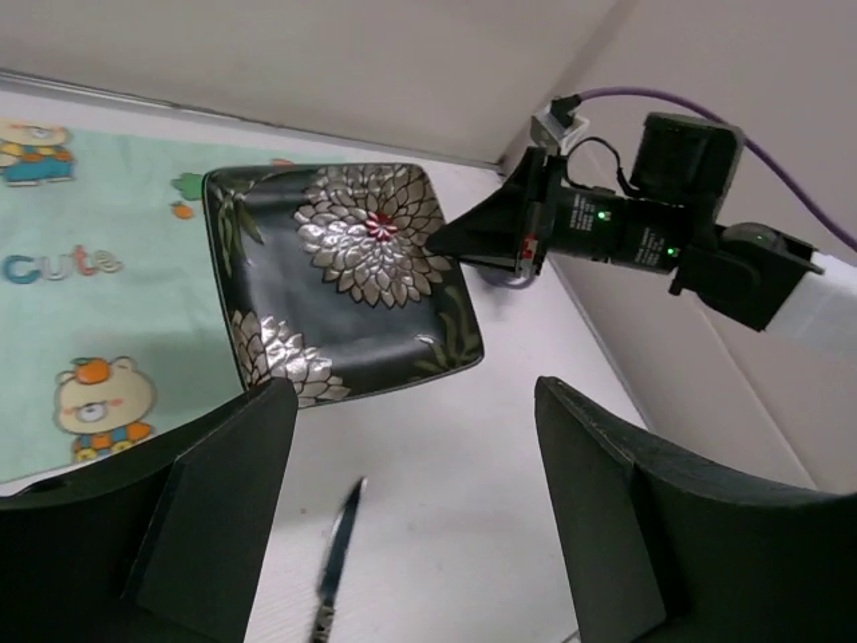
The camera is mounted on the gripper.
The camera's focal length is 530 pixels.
### Sweeping your eyes across from the right edge, would the cloth @ (117, 354) be seen after or before the midpoint?
after

### From the wrist camera's view, on which side of the gripper, right or left, could another object sit while sharing the printed bear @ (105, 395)'s side?
left

### Measured horizontally, which side edge of the photo is a longer distance from the printed bear: right or left?
right

